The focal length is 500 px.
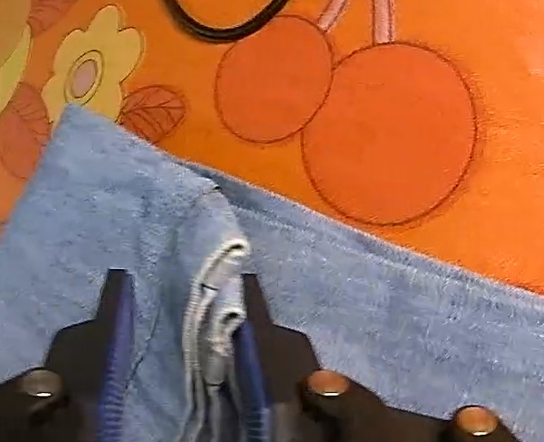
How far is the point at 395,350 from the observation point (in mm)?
117

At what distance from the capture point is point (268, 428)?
0.253ft

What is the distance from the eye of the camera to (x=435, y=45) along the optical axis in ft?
0.406

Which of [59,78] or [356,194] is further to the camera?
[59,78]

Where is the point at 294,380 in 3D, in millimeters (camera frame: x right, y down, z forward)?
(5, 29, 88)

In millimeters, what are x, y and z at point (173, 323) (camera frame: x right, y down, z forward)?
(-24, 26, 125)

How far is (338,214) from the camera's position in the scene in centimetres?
13.6

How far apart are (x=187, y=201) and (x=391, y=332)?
0.207 feet

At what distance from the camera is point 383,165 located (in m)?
0.128

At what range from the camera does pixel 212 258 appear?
122 millimetres

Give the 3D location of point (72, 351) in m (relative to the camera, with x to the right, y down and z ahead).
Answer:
(-0.037, 0.026, 0.089)

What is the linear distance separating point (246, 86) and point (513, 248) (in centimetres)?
9.4

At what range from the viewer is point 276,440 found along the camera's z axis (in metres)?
0.075

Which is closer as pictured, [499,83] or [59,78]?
[499,83]

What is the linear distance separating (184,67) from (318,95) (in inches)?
2.21

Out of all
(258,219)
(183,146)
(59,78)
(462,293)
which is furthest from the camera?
(59,78)

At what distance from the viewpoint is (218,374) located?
0.115 meters

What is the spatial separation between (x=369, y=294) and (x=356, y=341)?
0.012m

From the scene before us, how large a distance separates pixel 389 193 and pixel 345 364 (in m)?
0.044

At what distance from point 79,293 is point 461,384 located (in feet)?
0.366

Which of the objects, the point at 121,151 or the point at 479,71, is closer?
the point at 479,71

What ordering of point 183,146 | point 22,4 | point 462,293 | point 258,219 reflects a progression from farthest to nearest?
1. point 22,4
2. point 183,146
3. point 258,219
4. point 462,293

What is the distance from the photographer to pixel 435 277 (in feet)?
0.381
